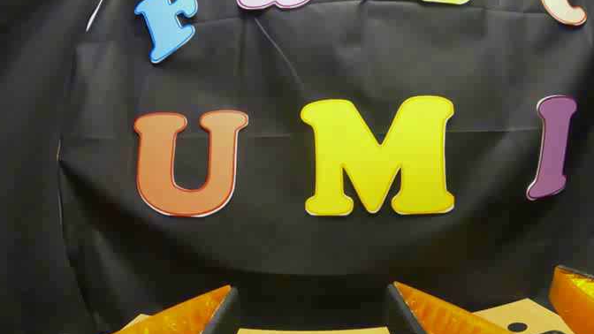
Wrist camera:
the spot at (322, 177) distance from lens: 57.6 cm
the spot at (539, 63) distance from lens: 51.6 cm
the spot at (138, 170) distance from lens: 61.0 cm
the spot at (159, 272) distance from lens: 59.5 cm
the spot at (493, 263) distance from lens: 54.9 cm
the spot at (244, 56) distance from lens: 61.4 cm
